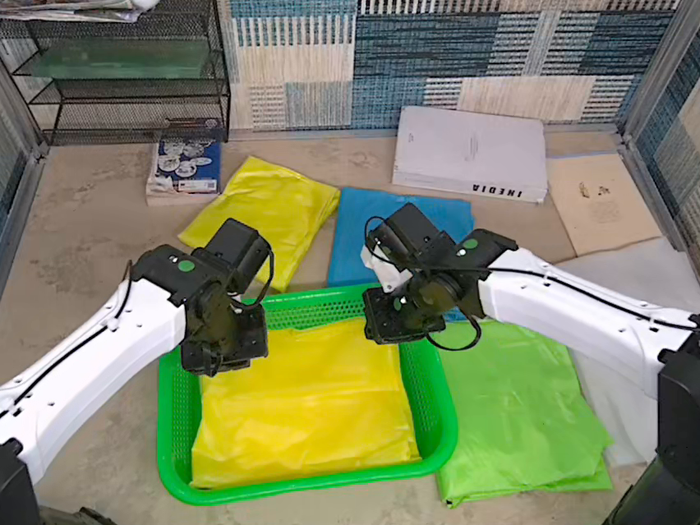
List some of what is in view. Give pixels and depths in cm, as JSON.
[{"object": "white flat box", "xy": [492, 156], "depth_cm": 114.7}, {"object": "magazines on shelf", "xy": [45, 3], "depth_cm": 94.3}, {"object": "beige paper booklet", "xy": [600, 203], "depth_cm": 111.9}, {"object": "black wire mesh shelf", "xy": [162, 71], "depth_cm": 95.6}]
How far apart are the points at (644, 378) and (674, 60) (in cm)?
83.6
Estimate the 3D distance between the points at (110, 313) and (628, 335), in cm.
42.5
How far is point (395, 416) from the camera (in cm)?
80.9
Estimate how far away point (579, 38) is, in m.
1.116
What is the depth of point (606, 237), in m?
1.064
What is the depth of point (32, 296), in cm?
101.5
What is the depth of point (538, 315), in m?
0.564
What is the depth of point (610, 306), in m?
0.523
